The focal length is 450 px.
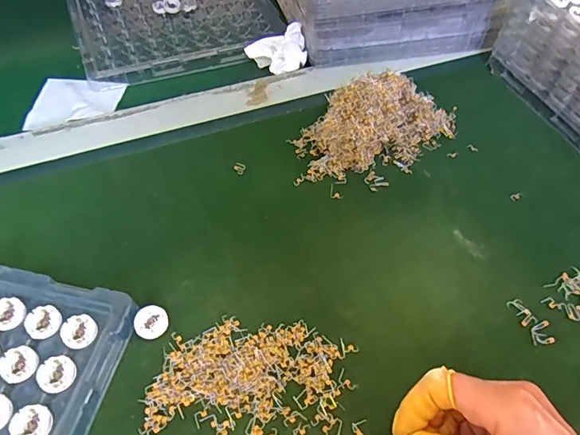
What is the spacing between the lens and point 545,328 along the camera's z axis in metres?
0.344

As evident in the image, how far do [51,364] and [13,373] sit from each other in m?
0.025

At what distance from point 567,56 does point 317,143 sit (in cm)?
26.8

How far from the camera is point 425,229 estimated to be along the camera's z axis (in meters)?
0.397

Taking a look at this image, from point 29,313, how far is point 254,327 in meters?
0.161

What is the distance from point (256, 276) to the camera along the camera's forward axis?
36.1 cm

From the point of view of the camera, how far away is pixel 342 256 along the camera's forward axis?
1.239 feet

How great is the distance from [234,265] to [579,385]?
271 millimetres

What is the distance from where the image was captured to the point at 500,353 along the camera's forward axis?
1.079 feet

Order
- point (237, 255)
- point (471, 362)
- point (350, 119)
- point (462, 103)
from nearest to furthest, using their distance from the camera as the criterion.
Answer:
point (471, 362), point (237, 255), point (350, 119), point (462, 103)

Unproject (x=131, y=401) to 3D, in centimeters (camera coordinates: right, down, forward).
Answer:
(-10.6, 12.3, 29.8)

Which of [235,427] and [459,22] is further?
[459,22]

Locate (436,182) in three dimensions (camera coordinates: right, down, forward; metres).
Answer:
(0.142, -0.033, 0.430)

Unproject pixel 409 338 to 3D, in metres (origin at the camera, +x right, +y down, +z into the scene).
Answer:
(0.089, 0.091, 0.335)

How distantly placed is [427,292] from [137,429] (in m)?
0.234

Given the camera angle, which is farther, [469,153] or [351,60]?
[351,60]

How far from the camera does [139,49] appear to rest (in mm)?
553

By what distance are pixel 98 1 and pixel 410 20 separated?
424 mm

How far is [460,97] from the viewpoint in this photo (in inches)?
19.87

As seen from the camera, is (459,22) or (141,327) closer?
(141,327)

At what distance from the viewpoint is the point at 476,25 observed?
1.786 ft

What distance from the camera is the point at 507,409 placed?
0.749 ft

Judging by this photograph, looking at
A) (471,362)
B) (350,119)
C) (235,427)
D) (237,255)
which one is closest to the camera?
(235,427)
